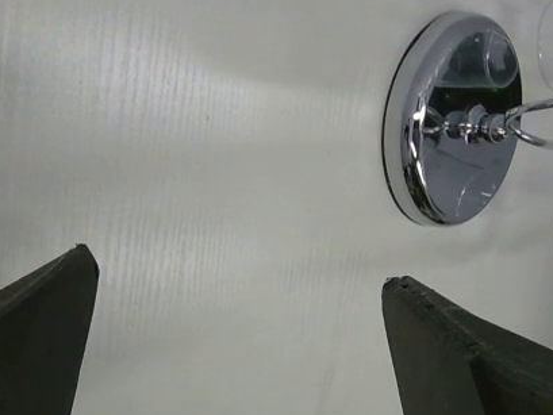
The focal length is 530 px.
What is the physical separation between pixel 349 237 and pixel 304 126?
0.08 m

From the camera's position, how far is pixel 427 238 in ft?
1.31

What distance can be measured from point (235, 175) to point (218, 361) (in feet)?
0.34

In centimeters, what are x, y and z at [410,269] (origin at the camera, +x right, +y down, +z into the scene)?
(9.8, 4.6, 39.2)

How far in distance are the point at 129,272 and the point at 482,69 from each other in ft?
0.88

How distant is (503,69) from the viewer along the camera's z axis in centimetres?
37.6

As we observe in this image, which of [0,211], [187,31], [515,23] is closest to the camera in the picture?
[0,211]

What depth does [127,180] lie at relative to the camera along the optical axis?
23.1 centimetres

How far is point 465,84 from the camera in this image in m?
0.35

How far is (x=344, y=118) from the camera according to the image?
0.31m

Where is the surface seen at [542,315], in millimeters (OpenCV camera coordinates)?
(290, 118, 579)

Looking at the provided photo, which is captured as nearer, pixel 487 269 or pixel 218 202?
pixel 218 202

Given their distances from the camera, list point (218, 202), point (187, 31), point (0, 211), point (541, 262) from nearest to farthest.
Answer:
point (0, 211), point (187, 31), point (218, 202), point (541, 262)

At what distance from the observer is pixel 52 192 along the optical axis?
21.0cm

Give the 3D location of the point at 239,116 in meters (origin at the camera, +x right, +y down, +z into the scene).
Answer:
(-0.018, -0.045, 0.265)

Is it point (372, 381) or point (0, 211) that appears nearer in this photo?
point (0, 211)

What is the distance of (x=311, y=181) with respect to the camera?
1.006ft

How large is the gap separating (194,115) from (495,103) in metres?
0.23

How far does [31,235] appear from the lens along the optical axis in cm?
20.8

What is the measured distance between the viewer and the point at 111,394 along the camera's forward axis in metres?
0.25

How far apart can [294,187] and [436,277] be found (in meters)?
0.18

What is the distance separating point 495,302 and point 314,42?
0.33m
